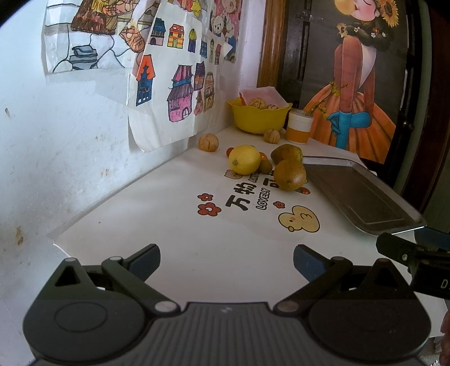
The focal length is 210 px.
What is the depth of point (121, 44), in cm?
19.0
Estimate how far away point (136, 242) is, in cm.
20.1
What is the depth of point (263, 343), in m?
0.043
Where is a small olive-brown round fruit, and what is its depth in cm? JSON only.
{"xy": [208, 142], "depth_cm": 44.8}
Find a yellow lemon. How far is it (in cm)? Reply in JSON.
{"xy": [244, 159], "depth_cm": 35.0}
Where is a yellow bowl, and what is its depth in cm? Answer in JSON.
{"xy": [252, 120], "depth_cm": 59.8}
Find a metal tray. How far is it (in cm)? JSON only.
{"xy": [371, 205], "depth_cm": 32.5}
